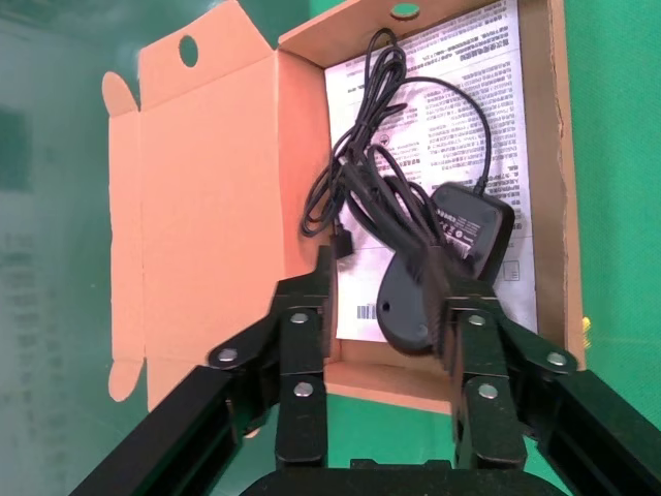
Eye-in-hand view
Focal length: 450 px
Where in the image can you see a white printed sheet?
(451, 128)

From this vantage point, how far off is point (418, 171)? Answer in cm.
The depth is 27.1 centimeters.

